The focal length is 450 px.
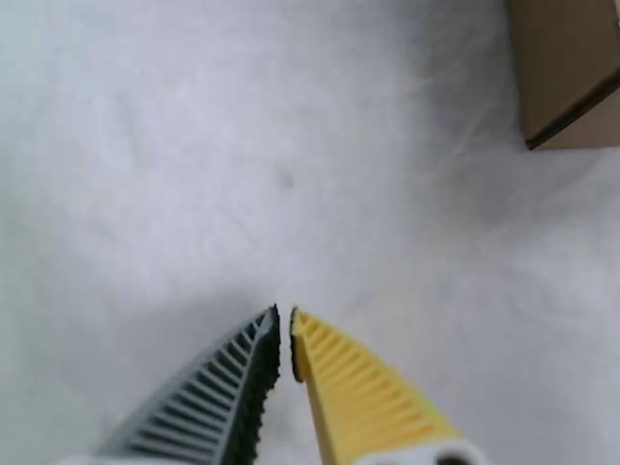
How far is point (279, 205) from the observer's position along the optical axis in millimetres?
157

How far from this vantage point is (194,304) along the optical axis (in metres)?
0.152

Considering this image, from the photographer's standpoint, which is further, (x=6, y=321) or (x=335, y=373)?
(x=6, y=321)

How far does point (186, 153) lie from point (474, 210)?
103mm

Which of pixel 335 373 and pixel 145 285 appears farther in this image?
pixel 145 285

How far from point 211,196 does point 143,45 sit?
0.209ft

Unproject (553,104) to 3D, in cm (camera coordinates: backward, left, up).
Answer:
(-13.7, -7.4, 3.9)

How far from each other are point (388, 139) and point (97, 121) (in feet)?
0.345

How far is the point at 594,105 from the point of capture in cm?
12.1

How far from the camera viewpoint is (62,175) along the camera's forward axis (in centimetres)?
16.1

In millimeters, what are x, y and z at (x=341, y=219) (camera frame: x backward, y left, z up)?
(-155, -11, 5)

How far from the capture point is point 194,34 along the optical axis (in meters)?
0.168

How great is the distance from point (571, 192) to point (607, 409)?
0.233 feet

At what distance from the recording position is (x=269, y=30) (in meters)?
0.167

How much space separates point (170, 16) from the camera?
17.0 centimetres

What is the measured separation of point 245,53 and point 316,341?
110 millimetres

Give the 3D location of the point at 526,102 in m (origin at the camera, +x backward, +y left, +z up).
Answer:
(-0.154, -0.074, 0.044)

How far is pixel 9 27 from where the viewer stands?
0.172 m

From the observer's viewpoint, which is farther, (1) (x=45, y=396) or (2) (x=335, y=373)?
(1) (x=45, y=396)

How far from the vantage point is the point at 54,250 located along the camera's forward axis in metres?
0.157

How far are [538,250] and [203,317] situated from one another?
0.114 meters
